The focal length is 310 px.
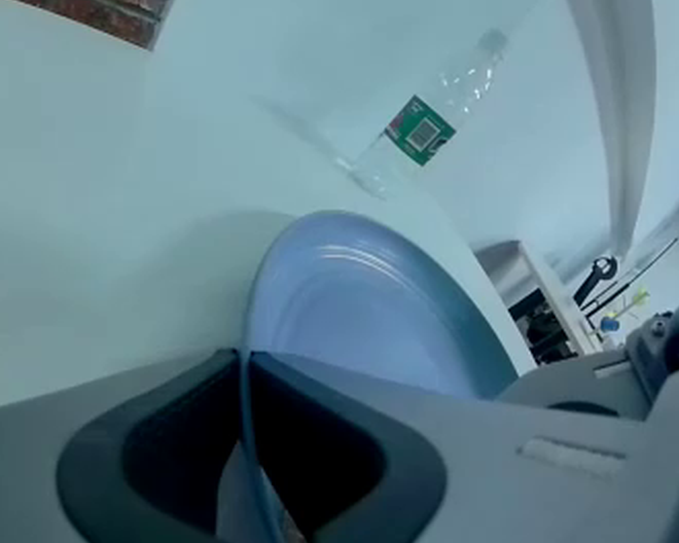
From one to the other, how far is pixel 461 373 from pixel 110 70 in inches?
14.73

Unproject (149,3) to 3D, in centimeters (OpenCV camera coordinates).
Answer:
(-26.5, -40.6, 29.6)

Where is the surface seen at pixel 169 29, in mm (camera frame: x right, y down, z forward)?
(-162, -248, 223)

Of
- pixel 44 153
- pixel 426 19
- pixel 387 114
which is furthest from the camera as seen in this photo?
pixel 387 114

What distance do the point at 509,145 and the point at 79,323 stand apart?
1073 millimetres

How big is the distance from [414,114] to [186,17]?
26.8 cm

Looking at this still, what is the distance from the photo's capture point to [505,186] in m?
1.058

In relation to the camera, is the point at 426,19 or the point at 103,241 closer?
the point at 103,241

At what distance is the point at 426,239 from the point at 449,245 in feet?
0.258

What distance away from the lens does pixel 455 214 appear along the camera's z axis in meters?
1.071

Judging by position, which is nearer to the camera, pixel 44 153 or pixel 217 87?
pixel 44 153

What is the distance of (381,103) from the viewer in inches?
16.00

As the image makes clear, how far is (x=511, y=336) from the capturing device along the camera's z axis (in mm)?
453

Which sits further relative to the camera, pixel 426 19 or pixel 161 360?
pixel 426 19

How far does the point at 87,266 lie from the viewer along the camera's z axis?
0.102m

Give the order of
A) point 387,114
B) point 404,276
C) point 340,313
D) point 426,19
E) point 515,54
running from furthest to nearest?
point 515,54 > point 387,114 > point 426,19 > point 404,276 > point 340,313

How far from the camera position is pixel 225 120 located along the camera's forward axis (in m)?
0.250

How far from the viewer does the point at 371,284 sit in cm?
22.8

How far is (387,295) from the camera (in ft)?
0.777

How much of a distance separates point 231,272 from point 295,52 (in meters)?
0.290

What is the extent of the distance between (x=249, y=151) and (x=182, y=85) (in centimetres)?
10.1

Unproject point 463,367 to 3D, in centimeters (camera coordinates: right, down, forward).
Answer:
(9.8, 7.5, 25.1)

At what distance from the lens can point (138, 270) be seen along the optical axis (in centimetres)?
12.1
